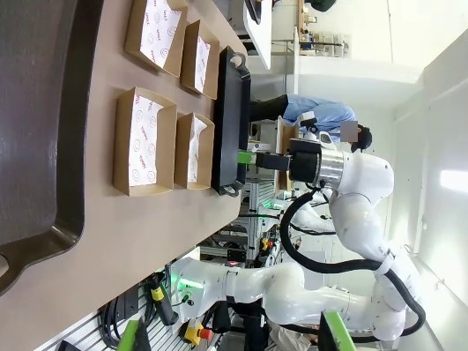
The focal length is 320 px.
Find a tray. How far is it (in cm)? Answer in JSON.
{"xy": [228, 77], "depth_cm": 78.6}
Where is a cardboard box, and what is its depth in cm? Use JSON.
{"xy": [196, 30], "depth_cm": 53.2}
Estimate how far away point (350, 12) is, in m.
3.711
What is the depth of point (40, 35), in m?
0.234
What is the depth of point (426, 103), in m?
3.414
